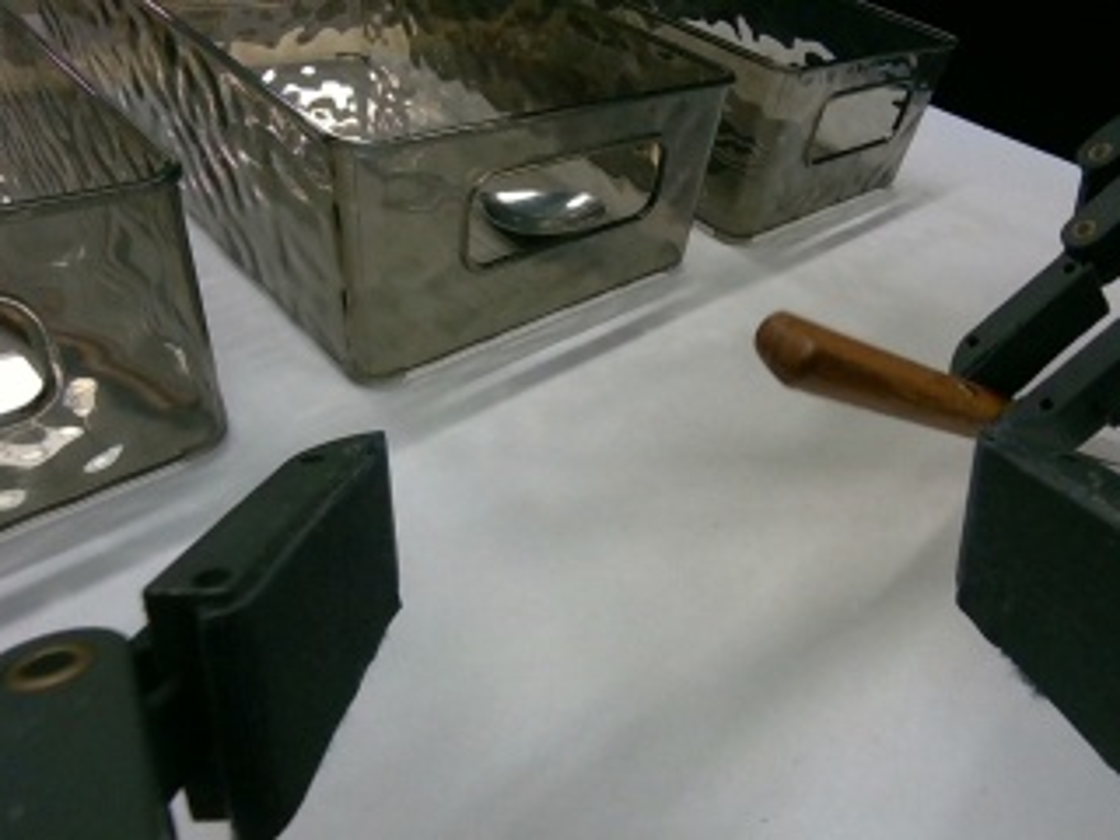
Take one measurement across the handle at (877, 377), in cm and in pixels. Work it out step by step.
Real size ≈ 1.1 cm
Opposite edges: (866, 407), (887, 352)
Size in the image = √((887 - 866)² + (407 - 352)²) = 59 px
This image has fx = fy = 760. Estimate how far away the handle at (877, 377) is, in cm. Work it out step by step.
Distance from the camera = focal length · real size / size in the image = 760 · 1.1 / 59 = 14.2 cm
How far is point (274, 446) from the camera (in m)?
0.207
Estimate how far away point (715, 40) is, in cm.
30.2
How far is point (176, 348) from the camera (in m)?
0.178
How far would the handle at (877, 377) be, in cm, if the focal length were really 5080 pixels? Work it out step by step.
Distance from the camera = focal length · real size / size in the image = 5080 · 1.1 / 59 = 94.7 cm
